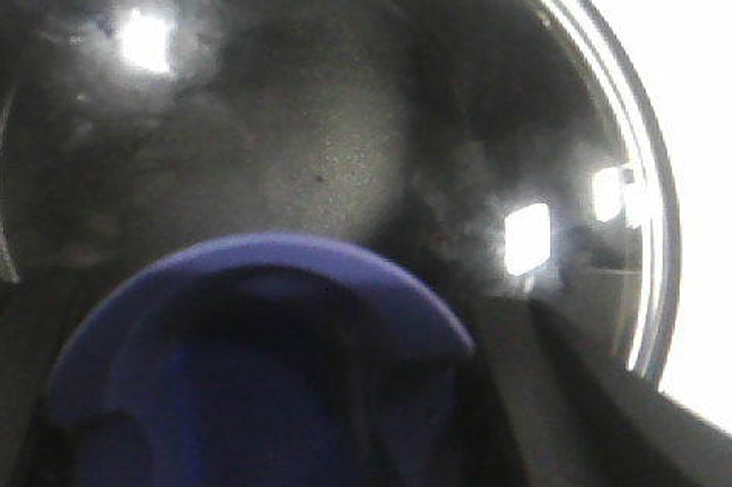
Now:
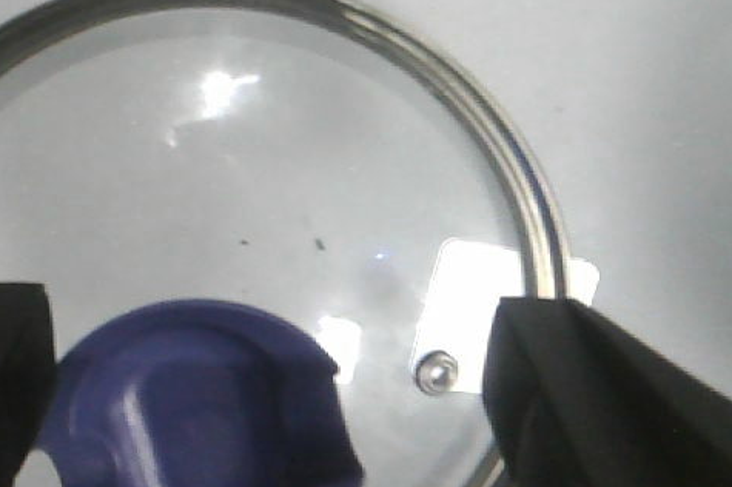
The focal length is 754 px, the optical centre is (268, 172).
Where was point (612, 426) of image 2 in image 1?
on the gripper
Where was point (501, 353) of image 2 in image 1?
on the gripper
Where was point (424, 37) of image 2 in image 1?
out of view
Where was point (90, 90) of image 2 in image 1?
out of view
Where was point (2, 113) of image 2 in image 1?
out of view
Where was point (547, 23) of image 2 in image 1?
out of view
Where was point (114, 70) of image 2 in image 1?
out of view
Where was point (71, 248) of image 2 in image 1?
out of view
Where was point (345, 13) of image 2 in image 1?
out of view
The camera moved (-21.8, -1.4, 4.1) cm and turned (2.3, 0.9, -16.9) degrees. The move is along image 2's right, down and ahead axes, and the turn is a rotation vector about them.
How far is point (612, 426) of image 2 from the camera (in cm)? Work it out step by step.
Same point in image 1: it moves with the camera, so can't triangulate
Depth ≈ 8.2 cm
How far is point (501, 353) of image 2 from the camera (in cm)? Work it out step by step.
Same point in image 1: it moves with the camera, so can't triangulate
Depth ≈ 10.2 cm
